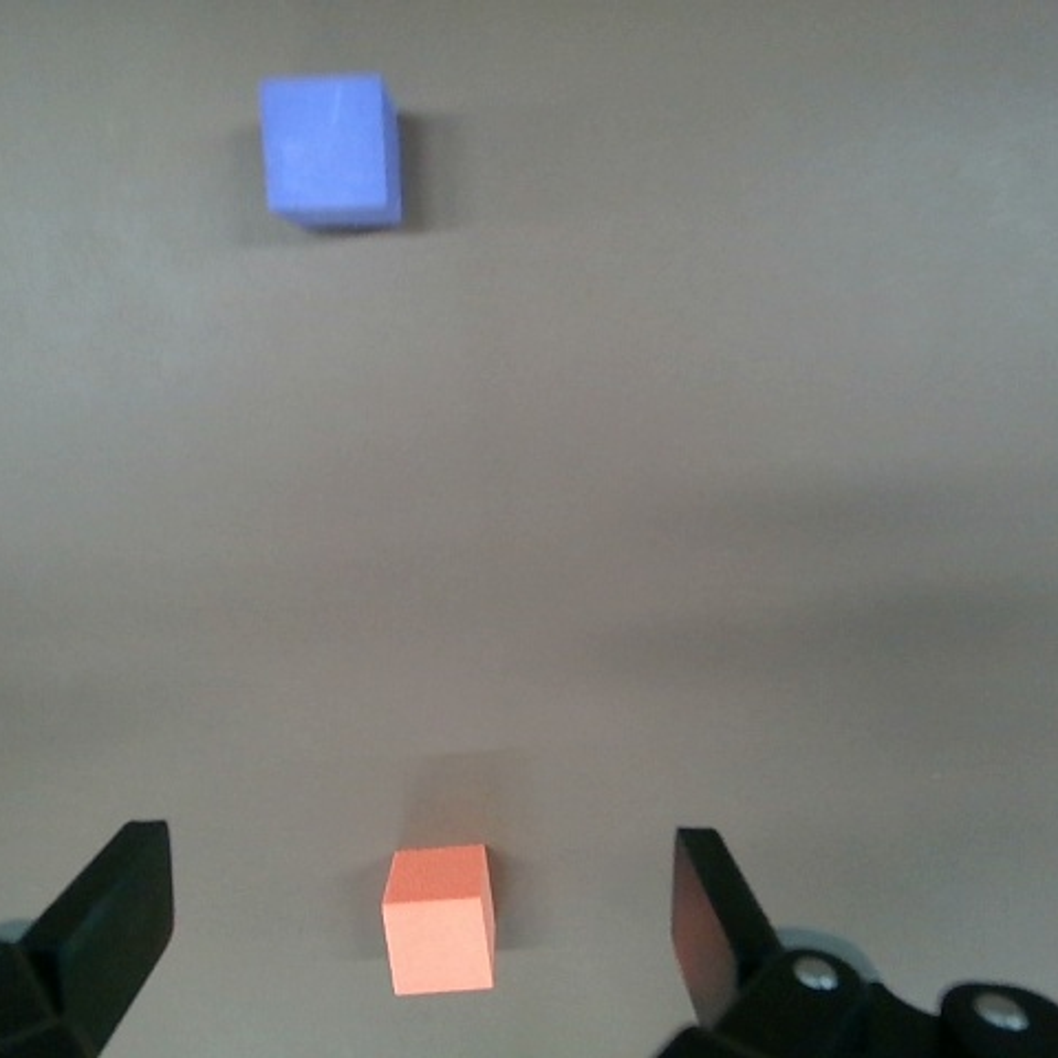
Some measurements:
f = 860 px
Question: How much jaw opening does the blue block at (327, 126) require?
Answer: 6.4 centimetres

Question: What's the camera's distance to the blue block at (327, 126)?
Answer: Close to 40.7 centimetres.

